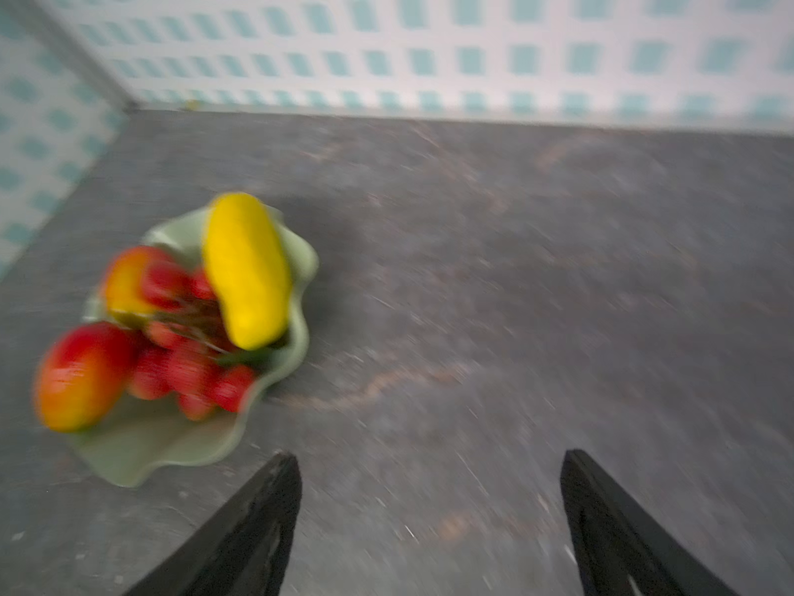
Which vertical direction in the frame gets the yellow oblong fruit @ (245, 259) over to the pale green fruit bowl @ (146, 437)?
down
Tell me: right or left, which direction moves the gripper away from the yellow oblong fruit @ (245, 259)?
right
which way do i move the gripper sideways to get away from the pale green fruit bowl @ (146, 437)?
right
